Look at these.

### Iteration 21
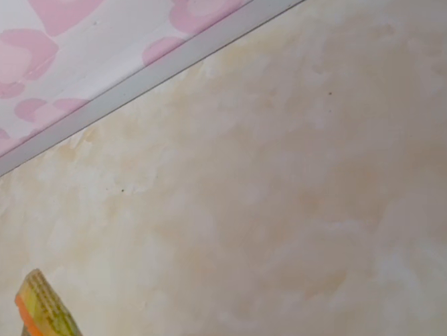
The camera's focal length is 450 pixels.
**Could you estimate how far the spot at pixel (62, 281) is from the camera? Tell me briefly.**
The spot at pixel (62, 281) sits 29.2 centimeters from the camera.


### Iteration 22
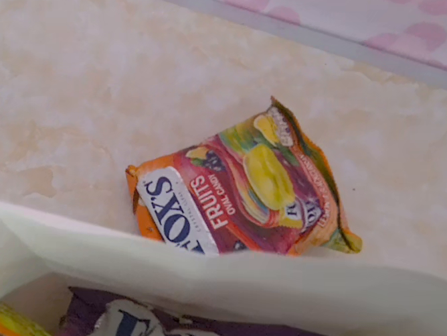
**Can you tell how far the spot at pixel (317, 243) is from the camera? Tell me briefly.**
The depth of the spot at pixel (317, 243) is 35.1 centimeters.

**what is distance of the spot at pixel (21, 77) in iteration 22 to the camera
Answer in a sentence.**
The photo places the spot at pixel (21, 77) in iteration 22 at a depth of 42.7 centimeters.

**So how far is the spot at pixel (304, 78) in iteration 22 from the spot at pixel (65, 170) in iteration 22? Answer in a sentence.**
Measured point to point, the spot at pixel (304, 78) in iteration 22 and the spot at pixel (65, 170) in iteration 22 are 22.7 centimeters apart.

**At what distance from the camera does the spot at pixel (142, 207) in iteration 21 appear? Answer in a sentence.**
The spot at pixel (142, 207) in iteration 21 sits 28.5 centimeters from the camera.

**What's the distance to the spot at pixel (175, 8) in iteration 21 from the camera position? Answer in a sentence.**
Looking through the camera, the spot at pixel (175, 8) in iteration 21 is about 31.5 centimeters away.

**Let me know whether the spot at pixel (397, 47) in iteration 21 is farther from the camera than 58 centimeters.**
nope

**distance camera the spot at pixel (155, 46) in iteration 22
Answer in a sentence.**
Seen from the camera, the spot at pixel (155, 46) in iteration 22 lies at a depth of 45.8 centimeters.

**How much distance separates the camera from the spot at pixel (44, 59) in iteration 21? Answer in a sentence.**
The photo places the spot at pixel (44, 59) in iteration 21 at a depth of 32.0 centimeters.

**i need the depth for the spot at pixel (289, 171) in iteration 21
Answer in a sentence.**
Seen from the camera, the spot at pixel (289, 171) in iteration 21 lies at a depth of 25.3 centimeters.

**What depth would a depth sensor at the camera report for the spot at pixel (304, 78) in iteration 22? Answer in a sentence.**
The camera is separated from the spot at pixel (304, 78) in iteration 22 by 45.4 centimeters.

